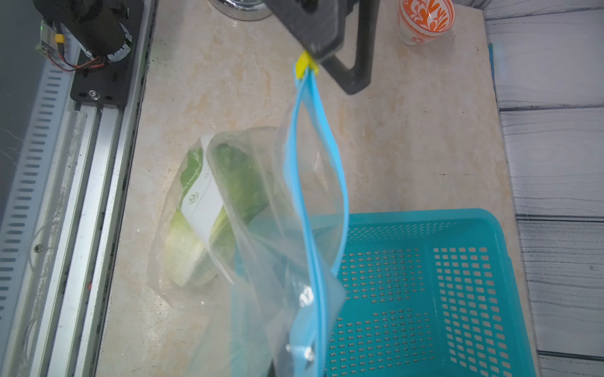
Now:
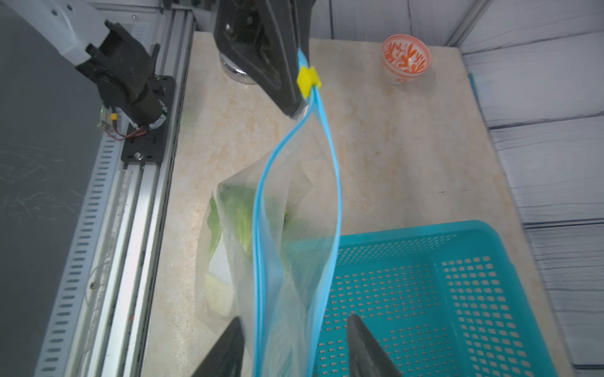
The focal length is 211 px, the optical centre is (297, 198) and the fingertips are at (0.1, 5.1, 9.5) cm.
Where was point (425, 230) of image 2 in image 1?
[424, 215]
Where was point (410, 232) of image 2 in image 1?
[408, 216]
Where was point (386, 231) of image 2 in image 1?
[382, 213]
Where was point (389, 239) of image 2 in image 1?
[385, 222]
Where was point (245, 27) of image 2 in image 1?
out of view
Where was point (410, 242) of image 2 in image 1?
[408, 226]
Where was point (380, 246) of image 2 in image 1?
[375, 229]
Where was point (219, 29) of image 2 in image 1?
out of view
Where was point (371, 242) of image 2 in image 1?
[367, 224]
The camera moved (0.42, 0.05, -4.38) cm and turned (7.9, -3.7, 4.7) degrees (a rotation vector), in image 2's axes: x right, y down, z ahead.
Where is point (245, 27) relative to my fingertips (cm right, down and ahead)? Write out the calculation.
In image 1: out of view, so can't triangulate
Depth ≈ 13.7 cm
Right of the camera ≈ -3.4 cm
Down from the camera ≈ -10.4 cm
Offset = (right, down, depth) − fingertips = (-3.4, -10.4, 13.7) − (0.1, 5.1, 9.5) = (-3.5, -15.5, 4.2) cm
Would the fingertips close on that exact spot? no
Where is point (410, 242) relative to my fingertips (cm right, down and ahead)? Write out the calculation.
In image 1: (408, 226)
Lens distortion: small
With the camera's turn undone = (408, 226) rotated by (-7.9, 3.7, -4.7) degrees = (433, 247)
Disparity in x = 433 − 410 = 23 px
Pixels from centre = 433 − 297 = 136 px
Depth = (focal length × move right − pixels from centre × move ahead) / disparity = (211 × 0.42 − 136 × (-4.38)) / 23 = (88.62 − (-595.68)) / 23 = 684.3 / 23 = 29.8 cm
Right of the camera ≈ 15.9 cm
Down from the camera ≈ 5.7 cm
Offset = (right, down, depth) − fingertips = (15.9, 5.7, 29.8) − (0.1, 5.1, 9.5) = (15.8, 0.6, 20.3) cm
Would the fingertips close on that exact spot? no
